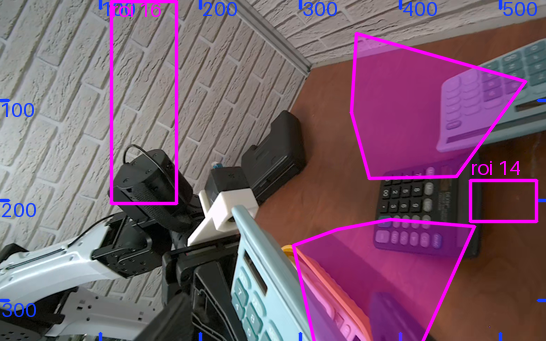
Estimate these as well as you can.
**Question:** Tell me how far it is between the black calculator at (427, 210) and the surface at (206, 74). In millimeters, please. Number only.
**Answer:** 684

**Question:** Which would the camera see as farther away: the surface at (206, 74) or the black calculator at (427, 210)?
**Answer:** surface at (206, 74)

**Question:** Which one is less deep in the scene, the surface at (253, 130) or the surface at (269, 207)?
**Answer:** surface at (269, 207)

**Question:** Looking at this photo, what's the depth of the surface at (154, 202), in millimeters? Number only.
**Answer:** 278

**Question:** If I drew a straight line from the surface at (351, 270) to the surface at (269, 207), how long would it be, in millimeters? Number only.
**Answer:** 318

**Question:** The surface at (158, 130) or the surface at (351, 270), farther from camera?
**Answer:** surface at (158, 130)

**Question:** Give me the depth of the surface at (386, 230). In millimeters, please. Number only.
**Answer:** 339

